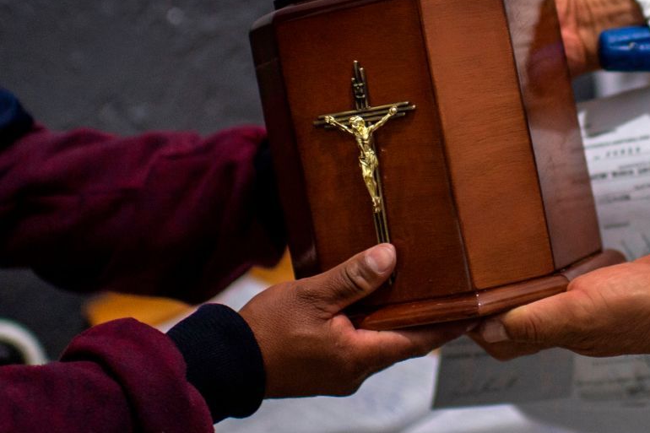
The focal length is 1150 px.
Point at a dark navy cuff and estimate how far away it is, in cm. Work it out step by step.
Pixel: (221, 360)
Edge pixels: (198, 308), (246, 415)
Span in pixels = √((246 − 198)² + (415 − 308)²) = 117 px
Physical span ≈ 7.2 cm
Distance from the camera = focal length × physical span ÷ span in pixels = 1150 × 7.2 ÷ 117 = 70.8 cm
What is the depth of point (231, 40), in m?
1.097
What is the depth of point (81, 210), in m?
0.847
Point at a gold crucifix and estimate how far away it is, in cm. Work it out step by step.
Pixel: (366, 141)
Edge pixels: (354, 62), (382, 241)
Span in pixels = √((382 − 354)² + (241 − 62)²) = 181 px
Physical span ≈ 10.6 cm
Distance from the camera = focal length × physical span ÷ span in pixels = 1150 × 10.6 ÷ 181 = 67.3 cm
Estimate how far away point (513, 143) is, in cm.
68.0
